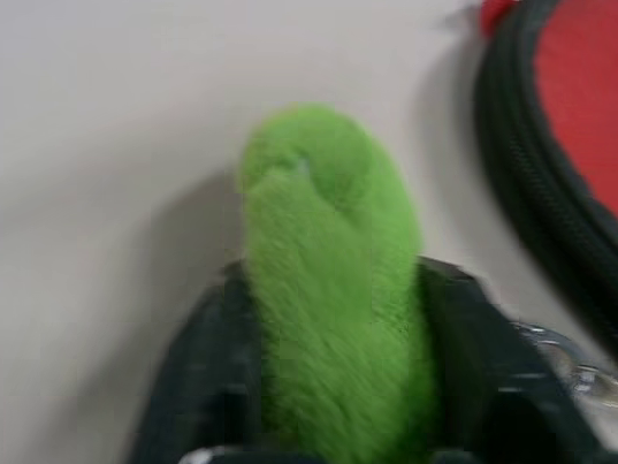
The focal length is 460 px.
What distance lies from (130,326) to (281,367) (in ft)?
0.159

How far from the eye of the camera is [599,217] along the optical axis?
105 mm

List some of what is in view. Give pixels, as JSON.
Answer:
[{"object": "green fuzzy ring", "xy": [327, 253]}]

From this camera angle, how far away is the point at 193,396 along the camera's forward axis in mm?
61

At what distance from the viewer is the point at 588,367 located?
0.340 feet

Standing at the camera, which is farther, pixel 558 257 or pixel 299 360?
pixel 558 257

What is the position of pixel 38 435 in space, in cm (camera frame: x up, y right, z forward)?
(-4.2, -5.6, 9.1)

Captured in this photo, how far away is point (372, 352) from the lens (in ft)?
0.240

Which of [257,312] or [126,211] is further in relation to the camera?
[126,211]

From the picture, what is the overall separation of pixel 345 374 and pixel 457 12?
0.151 meters

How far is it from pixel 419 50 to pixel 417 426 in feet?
0.425

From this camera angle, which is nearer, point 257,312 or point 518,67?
point 257,312

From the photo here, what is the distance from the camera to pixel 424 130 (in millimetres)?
139

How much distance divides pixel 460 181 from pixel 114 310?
3.86 inches

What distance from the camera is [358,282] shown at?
7.9 cm

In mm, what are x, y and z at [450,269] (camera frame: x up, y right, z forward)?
(-8, 30, 96)

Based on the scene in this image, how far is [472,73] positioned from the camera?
0.503ft

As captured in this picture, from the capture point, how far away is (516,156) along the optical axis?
4.60 inches
